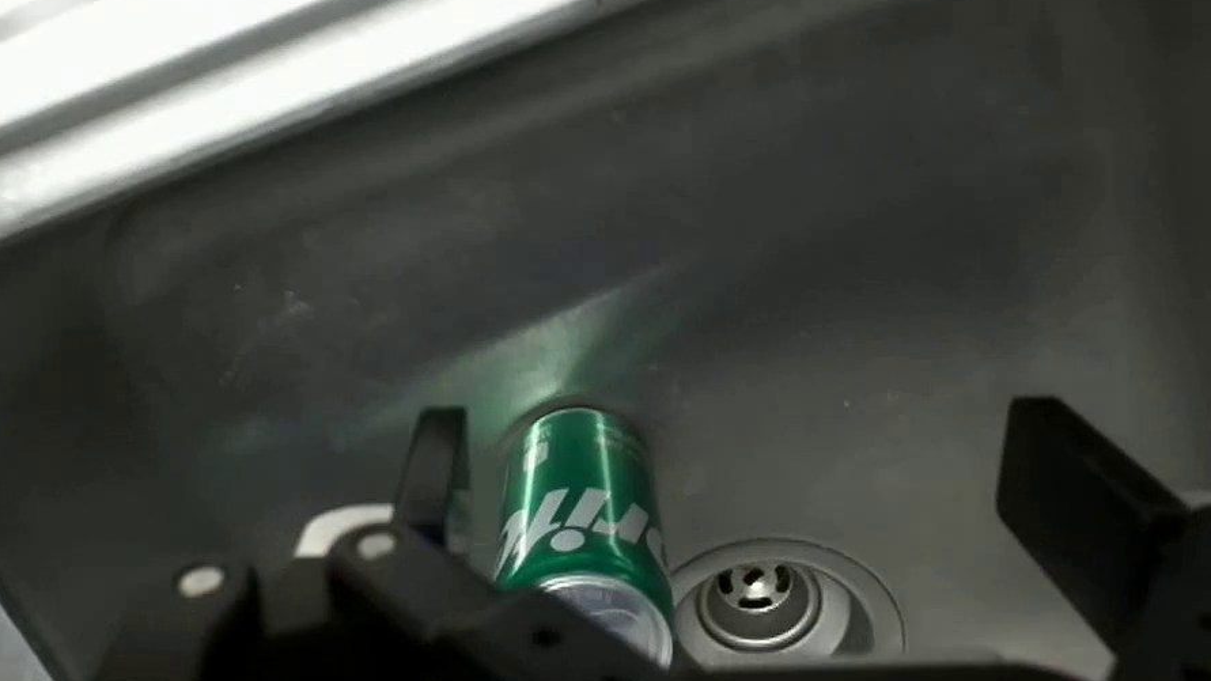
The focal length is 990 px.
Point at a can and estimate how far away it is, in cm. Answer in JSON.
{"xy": [578, 540], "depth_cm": 29.9}
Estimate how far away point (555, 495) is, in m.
0.33
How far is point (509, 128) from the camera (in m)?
0.34
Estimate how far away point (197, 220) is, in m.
0.35
